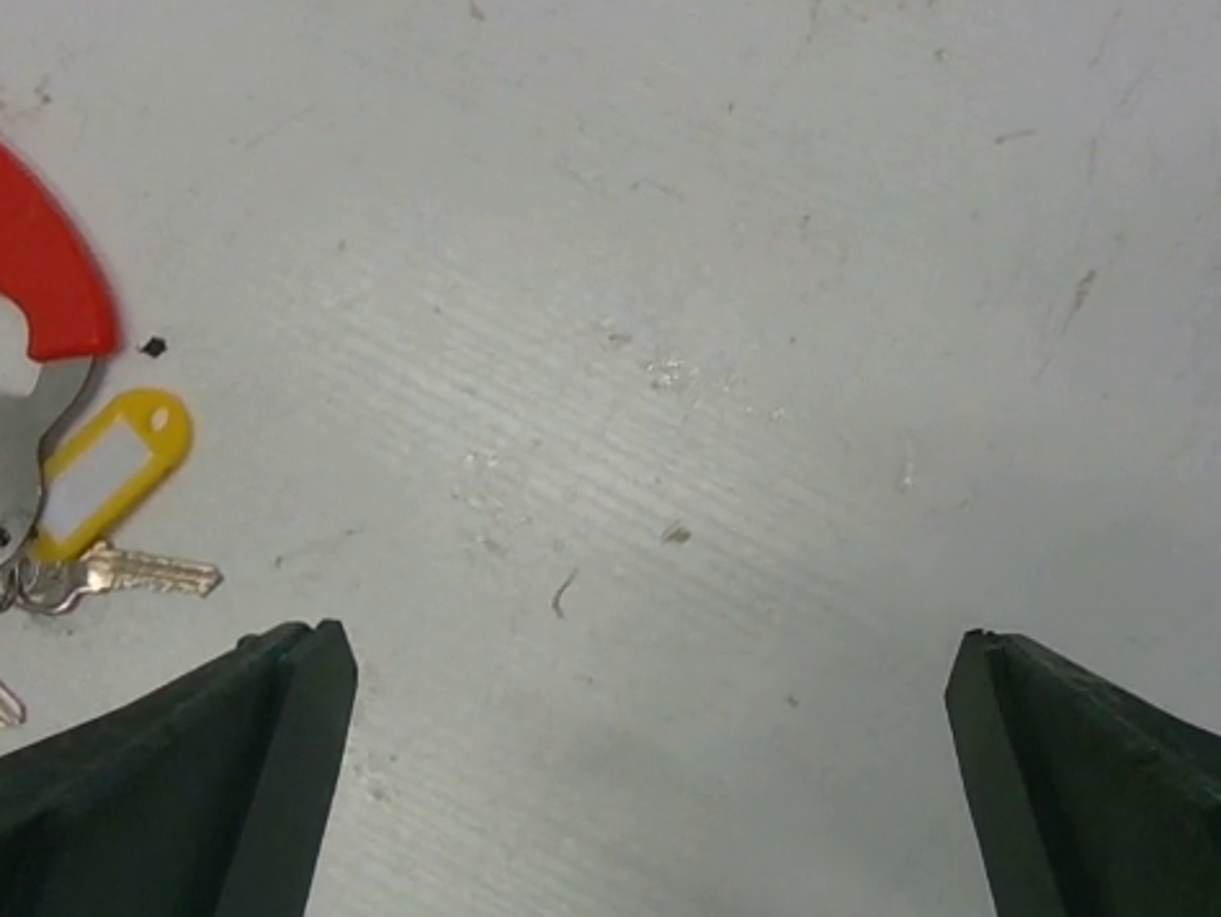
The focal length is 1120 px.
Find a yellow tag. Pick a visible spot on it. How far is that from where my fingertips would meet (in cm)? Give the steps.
Where the fingertips would meet: at (646, 653), depth ≈ 14.9 cm
Yellow tag: at (127, 446), depth ≈ 26.0 cm
Ahead = object depth - fingertip depth = 26.0 - 14.9 = 11.1 cm
Right of the fingertips ≈ -12.4 cm
Down from the fingertips ≈ -3.4 cm
Total distance = √(ahead² + right² + down²) = √(11.1² + (-12.4)² + (-3.4)²) = 17.0 cm
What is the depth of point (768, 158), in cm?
25.0
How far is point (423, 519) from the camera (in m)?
0.251
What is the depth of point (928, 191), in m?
0.246
